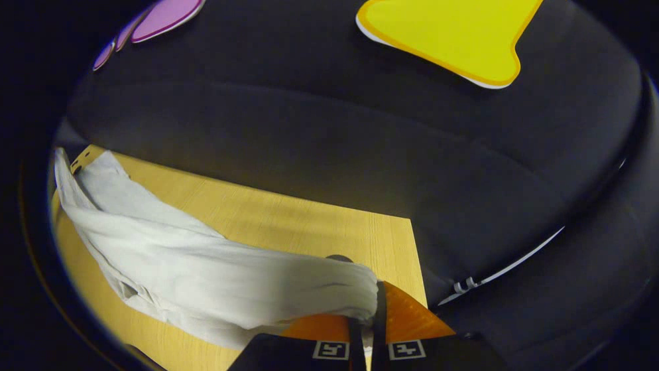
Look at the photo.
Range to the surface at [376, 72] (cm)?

17.6 cm.

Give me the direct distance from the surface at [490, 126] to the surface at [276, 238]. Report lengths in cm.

33.7 cm.

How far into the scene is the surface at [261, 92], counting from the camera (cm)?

22.1 cm.

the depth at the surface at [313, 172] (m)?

0.304 m.

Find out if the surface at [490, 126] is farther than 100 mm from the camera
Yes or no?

Yes.

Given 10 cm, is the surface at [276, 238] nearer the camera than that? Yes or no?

No.

